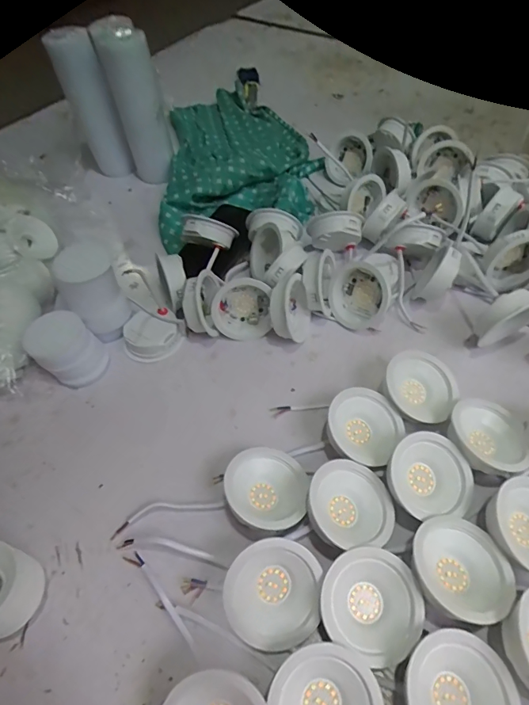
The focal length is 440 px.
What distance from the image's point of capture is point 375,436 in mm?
406

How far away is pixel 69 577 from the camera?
363 millimetres

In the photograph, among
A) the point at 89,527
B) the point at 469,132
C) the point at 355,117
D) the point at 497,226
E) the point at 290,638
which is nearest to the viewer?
the point at 290,638

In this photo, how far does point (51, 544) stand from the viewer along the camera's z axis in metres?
0.379

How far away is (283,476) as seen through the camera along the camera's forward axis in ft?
1.263

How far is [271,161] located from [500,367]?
421 millimetres

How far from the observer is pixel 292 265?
48.9 cm

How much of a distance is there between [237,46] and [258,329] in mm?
866

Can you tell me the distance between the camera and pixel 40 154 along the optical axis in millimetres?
765

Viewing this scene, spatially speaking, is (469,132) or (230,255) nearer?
(230,255)

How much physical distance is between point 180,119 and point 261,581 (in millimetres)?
767

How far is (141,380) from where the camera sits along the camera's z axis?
1.548 feet

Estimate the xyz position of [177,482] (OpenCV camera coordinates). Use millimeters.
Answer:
(-79, 119, 404)

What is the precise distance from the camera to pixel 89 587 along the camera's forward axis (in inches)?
14.09

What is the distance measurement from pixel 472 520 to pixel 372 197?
0.419 m

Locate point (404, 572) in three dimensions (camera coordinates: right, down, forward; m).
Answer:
(0.102, 0.160, 0.323)

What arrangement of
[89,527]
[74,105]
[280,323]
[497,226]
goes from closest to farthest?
[89,527] → [280,323] → [497,226] → [74,105]

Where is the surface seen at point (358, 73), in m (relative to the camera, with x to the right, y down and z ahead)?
(0.189, -0.562, 0.890)

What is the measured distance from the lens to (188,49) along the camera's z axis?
3.277ft

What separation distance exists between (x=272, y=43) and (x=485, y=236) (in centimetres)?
74.9

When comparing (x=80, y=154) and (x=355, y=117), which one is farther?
(x=355, y=117)

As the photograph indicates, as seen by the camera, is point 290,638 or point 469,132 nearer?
point 290,638

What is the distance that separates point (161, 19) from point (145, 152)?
1.743 feet
